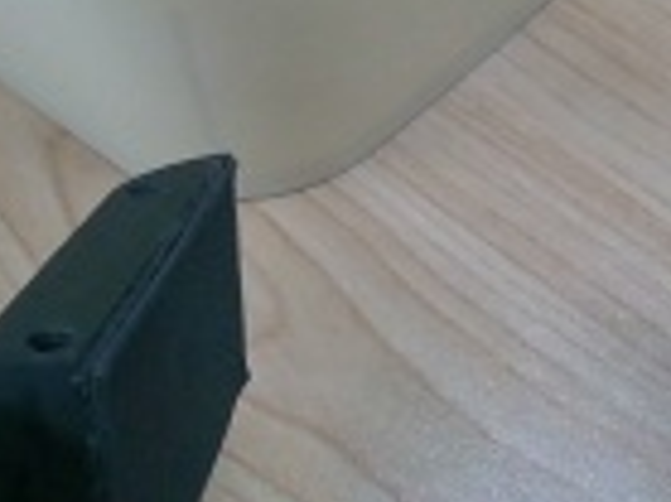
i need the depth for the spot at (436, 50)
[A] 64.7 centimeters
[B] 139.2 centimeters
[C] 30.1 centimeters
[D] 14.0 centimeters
D
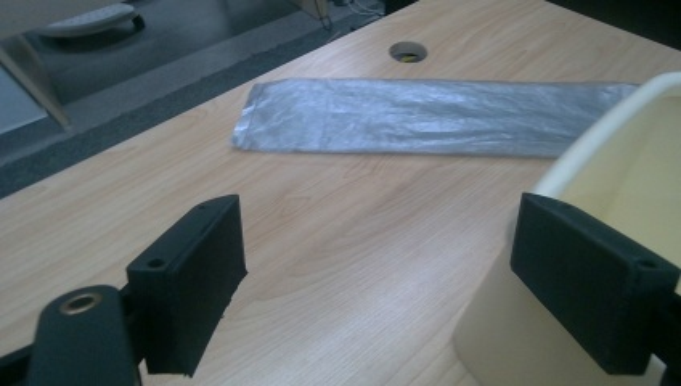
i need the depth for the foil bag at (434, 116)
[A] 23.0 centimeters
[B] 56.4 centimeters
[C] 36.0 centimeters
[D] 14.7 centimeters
C
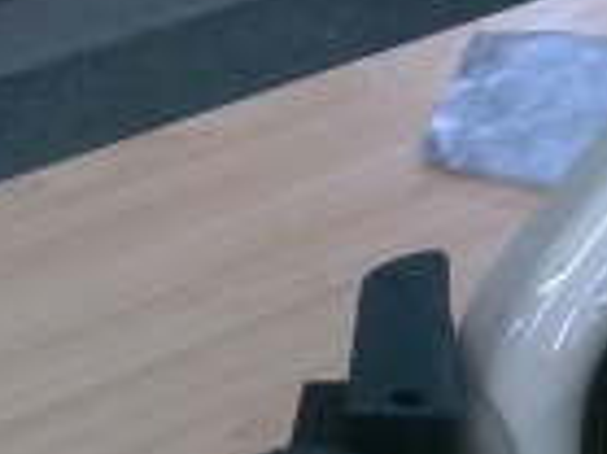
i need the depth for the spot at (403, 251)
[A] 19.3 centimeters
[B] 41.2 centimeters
B
